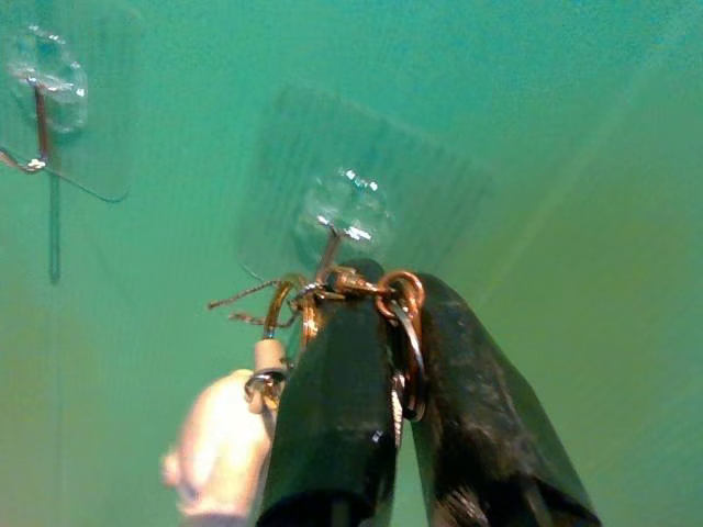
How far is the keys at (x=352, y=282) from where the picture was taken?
Somewhere near 0.100 m.
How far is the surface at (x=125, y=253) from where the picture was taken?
Somewhere near 0.170 m.
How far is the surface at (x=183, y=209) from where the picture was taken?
Somewhere near 0.149 m.
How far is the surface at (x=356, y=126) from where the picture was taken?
Somewhere near 0.114 m.
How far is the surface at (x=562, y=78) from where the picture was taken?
Somewhere near 0.093 m.
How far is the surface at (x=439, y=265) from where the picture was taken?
Somewhere near 0.117 m.
